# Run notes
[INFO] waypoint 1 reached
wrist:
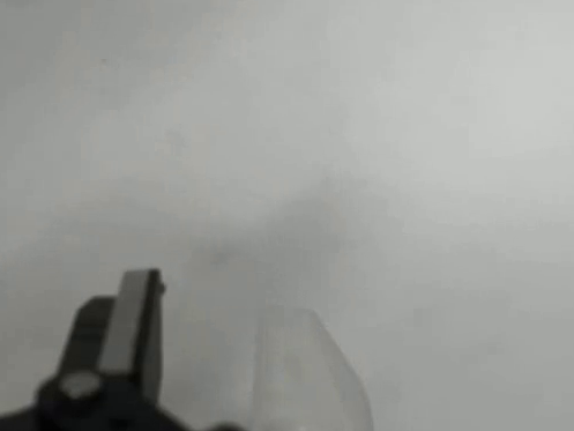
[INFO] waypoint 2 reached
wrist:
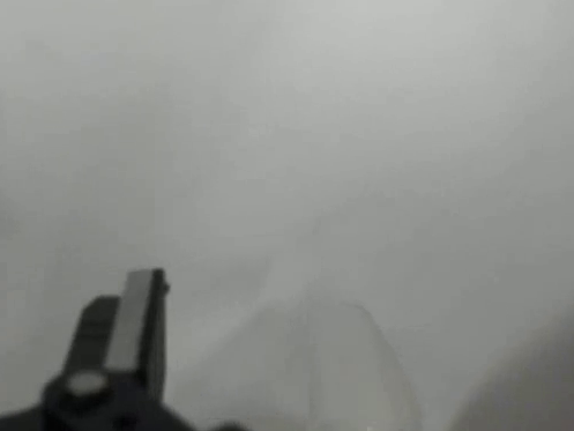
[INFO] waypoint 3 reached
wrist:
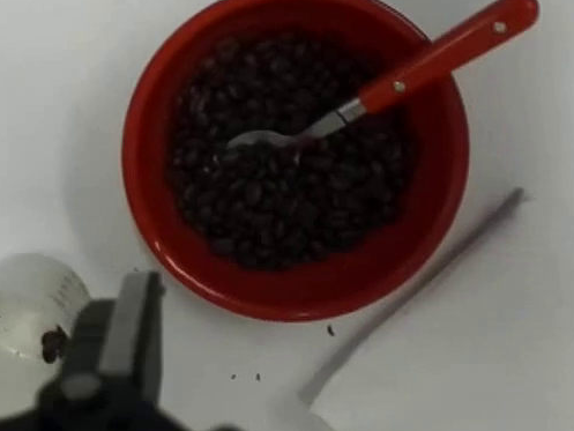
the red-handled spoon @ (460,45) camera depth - 14.5 inches
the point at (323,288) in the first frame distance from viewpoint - 10.6 inches
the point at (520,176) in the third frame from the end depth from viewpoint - 10.8 inches
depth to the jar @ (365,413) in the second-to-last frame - 11.0 inches
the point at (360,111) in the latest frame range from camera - 15.8 inches
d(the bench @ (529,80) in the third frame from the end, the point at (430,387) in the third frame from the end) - 4.0 inches
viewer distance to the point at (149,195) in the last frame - 16.2 inches
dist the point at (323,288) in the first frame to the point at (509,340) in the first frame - 2.4 inches
